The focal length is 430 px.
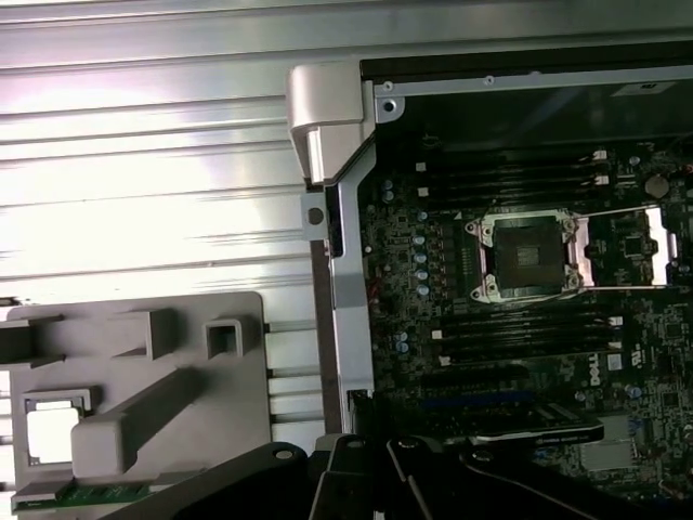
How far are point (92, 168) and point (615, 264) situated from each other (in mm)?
458

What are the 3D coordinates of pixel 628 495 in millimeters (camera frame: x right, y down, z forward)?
(241, 193, 359)

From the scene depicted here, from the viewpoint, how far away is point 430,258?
0.35 metres

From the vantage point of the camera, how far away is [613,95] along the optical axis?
24.3 centimetres

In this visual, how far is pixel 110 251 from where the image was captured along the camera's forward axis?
37.2 centimetres

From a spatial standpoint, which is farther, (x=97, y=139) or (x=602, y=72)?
(x=97, y=139)

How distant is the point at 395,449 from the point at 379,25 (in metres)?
0.37

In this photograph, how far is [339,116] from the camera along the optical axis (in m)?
0.21

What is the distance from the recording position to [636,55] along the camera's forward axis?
0.21m

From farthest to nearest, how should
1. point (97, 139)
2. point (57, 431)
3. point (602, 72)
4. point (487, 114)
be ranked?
1. point (97, 139)
2. point (57, 431)
3. point (487, 114)
4. point (602, 72)

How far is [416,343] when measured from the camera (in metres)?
0.35

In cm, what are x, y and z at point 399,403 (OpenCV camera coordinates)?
(4.5, 11.2, 35.4)

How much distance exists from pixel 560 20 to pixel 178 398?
455 mm

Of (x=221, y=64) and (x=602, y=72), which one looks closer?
(x=602, y=72)

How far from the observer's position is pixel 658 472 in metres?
0.36

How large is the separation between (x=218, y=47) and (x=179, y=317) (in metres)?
0.24

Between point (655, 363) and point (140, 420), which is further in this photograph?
point (655, 363)

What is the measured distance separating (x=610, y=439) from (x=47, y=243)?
508 millimetres

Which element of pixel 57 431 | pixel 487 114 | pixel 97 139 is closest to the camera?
pixel 487 114

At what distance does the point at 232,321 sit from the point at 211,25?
0.26 m

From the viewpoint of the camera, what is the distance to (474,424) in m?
0.30

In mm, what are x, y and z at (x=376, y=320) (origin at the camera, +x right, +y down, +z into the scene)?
(26, 42, 352)

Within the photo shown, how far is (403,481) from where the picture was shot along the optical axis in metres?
0.10
